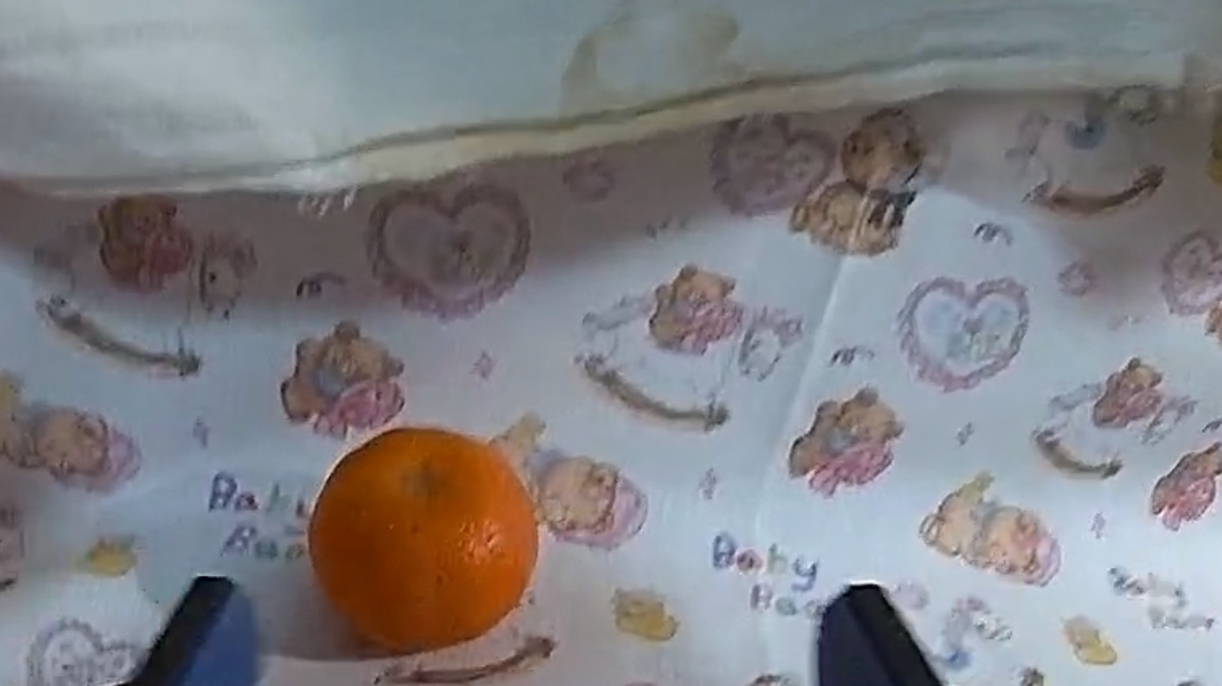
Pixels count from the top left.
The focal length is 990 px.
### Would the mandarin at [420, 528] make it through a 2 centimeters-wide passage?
no

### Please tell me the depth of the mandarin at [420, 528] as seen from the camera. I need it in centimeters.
around 19.9 centimeters

